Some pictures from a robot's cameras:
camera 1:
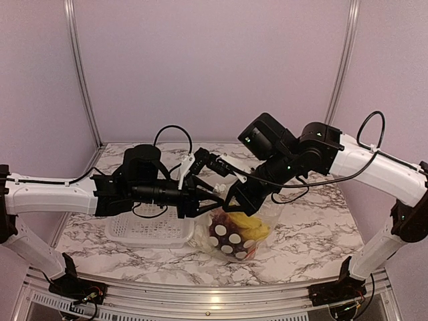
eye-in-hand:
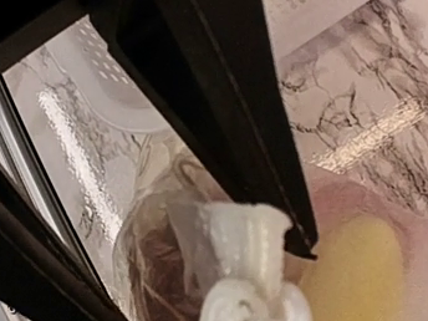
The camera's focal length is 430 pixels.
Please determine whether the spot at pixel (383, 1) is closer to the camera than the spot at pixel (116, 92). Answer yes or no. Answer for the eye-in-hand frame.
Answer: No
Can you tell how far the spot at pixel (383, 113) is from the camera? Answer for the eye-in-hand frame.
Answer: The depth is 324 millimetres.
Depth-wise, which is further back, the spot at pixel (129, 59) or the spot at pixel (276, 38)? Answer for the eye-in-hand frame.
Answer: the spot at pixel (276, 38)
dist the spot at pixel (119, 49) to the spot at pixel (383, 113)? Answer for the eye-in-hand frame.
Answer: About 278 millimetres apart.
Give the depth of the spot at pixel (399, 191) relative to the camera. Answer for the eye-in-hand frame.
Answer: Approximately 318 millimetres.
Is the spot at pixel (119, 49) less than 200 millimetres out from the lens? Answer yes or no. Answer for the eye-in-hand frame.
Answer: Yes
